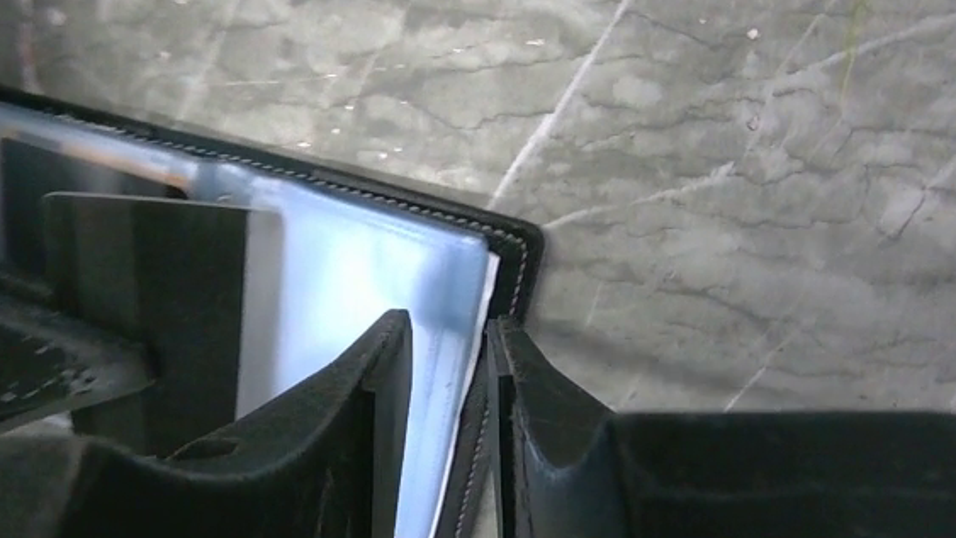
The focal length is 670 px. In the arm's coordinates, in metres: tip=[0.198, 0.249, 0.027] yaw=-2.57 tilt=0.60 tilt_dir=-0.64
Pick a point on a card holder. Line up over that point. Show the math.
Card holder: at (124, 156)
Spot straight below the gripper: (472, 302)
Error right in the picture ≈ -0.088 m
Error up in the picture ≈ 0.032 m
Picture right, in the arm's axes = (cos(yaw), sin(yaw)) = (cos(-2.57), sin(-2.57)) = (-0.841, -0.541)
Picture up, in the arm's axes = (-sin(yaw), cos(yaw)) = (0.541, -0.841)
Move = error right * picture right + error up * picture up = -0.088 * (-0.841, -0.541) + 0.032 * (0.541, -0.841) = (0.091, 0.021) m
Target = tip + move = (0.198, 0.249) + (0.091, 0.021) = (0.289, 0.270) m
Length of the move = sqrt(0.091^2 + 0.021^2) = 0.093 m
Lined up before the move (within 0.02 m)? 0.093 >= 0.02, so no
